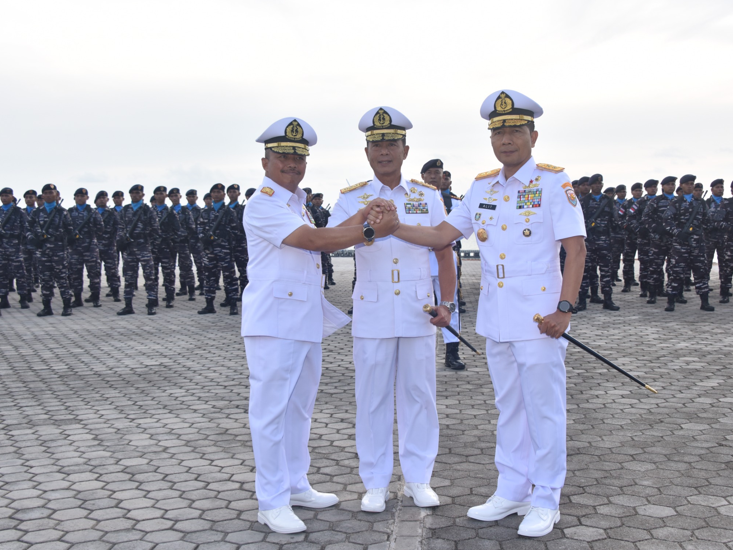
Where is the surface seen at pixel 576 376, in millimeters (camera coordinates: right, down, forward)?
(2175, 1054, 7012)

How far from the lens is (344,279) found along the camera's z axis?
71.5 feet

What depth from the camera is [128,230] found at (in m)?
13.7

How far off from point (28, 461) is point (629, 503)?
389cm

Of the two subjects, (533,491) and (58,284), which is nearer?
(533,491)

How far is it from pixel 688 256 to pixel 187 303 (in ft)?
34.1

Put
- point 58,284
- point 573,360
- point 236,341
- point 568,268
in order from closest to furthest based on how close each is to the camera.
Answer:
point 568,268
point 573,360
point 236,341
point 58,284

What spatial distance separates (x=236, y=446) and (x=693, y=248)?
10025 mm

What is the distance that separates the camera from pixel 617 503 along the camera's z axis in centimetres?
373

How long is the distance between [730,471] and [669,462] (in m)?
0.36

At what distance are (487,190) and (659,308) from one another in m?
10.1

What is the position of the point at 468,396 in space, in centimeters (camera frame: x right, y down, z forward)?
(95, 112, 632)

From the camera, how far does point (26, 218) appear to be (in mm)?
14027

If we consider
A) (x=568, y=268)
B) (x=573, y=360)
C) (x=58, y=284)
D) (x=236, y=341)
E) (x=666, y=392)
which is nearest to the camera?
(x=568, y=268)

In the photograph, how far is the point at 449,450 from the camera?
4783 mm

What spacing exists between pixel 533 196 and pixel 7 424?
4722 mm

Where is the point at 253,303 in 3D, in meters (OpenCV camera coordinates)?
(-0.61, 0.15, 3.72)

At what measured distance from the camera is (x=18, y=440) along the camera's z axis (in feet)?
17.4

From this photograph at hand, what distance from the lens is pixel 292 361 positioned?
147 inches

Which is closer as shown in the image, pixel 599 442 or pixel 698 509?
pixel 698 509

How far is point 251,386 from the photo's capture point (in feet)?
12.1

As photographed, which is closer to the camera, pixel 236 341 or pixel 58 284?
pixel 236 341

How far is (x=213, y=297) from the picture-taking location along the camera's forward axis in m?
13.5
